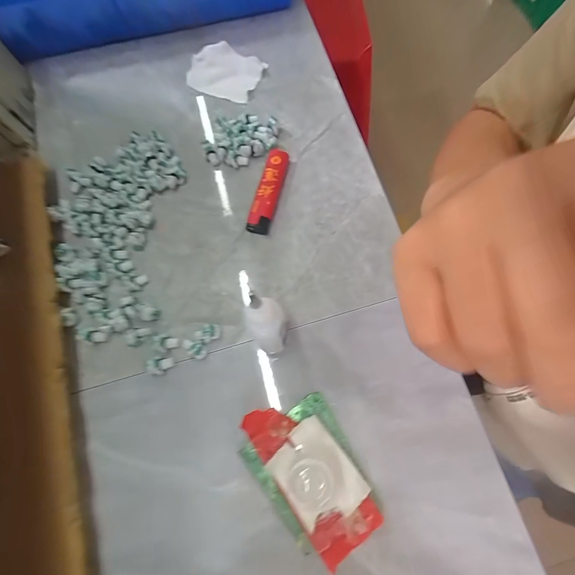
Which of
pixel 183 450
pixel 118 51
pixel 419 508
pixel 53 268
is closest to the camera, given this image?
pixel 419 508

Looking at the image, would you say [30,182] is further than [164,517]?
Yes

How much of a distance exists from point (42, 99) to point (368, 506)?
470 mm

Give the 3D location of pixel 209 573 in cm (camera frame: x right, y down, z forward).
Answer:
(-5.0, 18.5, 19.1)

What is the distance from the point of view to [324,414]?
21.6 centimetres

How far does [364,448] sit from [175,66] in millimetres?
398

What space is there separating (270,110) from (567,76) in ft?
0.756

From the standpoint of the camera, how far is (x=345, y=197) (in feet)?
0.915

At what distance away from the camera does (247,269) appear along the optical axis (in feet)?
0.862

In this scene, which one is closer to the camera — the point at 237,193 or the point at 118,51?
the point at 237,193

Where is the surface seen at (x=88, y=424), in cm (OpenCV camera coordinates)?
(-14.4, 10.1, 23.3)

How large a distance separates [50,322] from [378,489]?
26.7 cm

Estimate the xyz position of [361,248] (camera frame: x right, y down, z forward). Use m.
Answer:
(0.062, -0.031, 0.259)

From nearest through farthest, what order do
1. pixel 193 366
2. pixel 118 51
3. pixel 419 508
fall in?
pixel 419 508
pixel 193 366
pixel 118 51

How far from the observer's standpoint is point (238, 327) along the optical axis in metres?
0.248

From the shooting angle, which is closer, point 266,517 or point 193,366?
point 266,517

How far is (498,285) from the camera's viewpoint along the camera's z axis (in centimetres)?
8.1

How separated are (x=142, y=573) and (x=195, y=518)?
0.145 ft

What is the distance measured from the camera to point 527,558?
0.173 meters

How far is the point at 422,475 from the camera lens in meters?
0.197

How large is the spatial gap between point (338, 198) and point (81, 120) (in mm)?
263

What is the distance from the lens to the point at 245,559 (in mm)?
191

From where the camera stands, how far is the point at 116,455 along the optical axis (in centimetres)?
22.2
